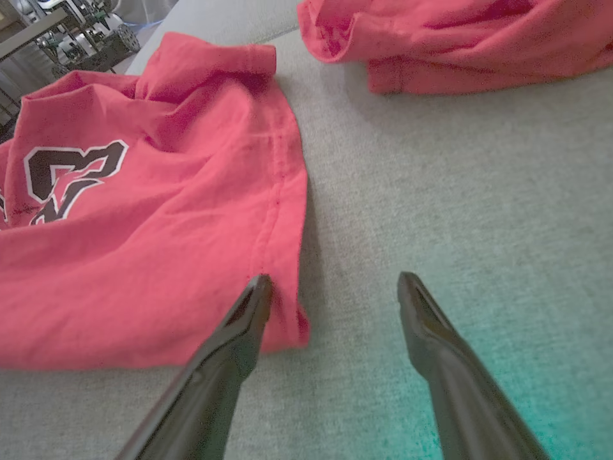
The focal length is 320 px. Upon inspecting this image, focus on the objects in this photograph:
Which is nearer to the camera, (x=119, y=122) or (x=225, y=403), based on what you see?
(x=225, y=403)

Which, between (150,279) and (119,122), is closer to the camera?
(150,279)

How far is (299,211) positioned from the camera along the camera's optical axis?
0.133 meters

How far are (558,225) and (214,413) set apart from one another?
0.124m

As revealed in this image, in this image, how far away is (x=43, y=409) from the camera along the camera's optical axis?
0.151 m

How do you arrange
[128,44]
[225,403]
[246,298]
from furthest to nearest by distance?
[128,44]
[246,298]
[225,403]

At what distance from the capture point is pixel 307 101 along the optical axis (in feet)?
0.683

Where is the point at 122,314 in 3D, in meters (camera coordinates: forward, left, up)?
(0.121, 0.068, -0.031)

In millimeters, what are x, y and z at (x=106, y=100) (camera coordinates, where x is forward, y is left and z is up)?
(224, 137, 89)

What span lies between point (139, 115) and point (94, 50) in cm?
266.1

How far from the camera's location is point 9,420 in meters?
0.156

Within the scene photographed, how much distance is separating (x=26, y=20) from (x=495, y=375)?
3.214 m

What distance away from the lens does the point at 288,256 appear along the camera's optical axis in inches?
4.55

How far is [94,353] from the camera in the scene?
0.404ft

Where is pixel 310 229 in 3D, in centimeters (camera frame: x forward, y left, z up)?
(14.5, -0.2, 0.0)

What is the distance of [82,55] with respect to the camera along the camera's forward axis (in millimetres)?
2229

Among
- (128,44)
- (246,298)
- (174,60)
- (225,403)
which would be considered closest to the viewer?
(225,403)

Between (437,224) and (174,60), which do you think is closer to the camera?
(437,224)

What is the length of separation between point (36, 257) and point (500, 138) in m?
0.220

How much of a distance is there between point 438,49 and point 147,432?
16.5 centimetres

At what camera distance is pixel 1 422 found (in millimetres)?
156

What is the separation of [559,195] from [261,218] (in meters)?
0.116

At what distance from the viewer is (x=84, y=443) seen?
136mm
